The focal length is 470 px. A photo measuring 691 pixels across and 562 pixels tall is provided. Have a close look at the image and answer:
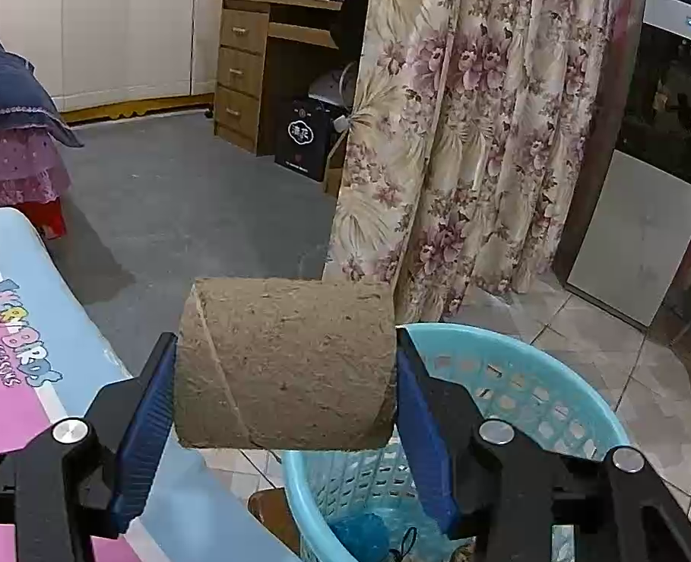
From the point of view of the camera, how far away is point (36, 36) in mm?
1728

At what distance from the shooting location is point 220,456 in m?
0.777

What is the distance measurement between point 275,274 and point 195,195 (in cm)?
56.8

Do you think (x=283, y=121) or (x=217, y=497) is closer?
(x=217, y=497)

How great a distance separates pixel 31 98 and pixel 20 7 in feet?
4.618

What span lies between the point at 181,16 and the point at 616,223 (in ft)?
7.975

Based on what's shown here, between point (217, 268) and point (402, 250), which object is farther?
point (217, 268)

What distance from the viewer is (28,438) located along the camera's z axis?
23.3 cm

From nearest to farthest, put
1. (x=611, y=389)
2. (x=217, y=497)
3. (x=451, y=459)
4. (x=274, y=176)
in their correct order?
1. (x=451, y=459)
2. (x=217, y=497)
3. (x=611, y=389)
4. (x=274, y=176)

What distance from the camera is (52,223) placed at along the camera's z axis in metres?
1.031

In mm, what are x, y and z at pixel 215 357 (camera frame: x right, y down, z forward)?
(-31, 19, 110)

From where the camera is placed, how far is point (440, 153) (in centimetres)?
83.8

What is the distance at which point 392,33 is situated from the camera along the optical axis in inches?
25.81

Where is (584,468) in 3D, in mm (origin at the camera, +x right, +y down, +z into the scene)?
(45, 36, 74)

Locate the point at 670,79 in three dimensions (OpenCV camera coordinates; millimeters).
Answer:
(986, -541, 1047)

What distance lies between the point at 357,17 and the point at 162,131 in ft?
4.310

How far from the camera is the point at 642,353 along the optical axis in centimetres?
124.3

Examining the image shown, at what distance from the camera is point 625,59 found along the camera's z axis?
1240 millimetres

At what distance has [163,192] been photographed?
5.347 ft

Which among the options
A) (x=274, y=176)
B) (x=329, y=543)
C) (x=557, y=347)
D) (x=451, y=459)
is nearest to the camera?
(x=451, y=459)

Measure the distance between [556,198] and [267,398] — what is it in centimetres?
122.5

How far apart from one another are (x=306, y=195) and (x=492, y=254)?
851mm

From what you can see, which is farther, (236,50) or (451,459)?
(236,50)
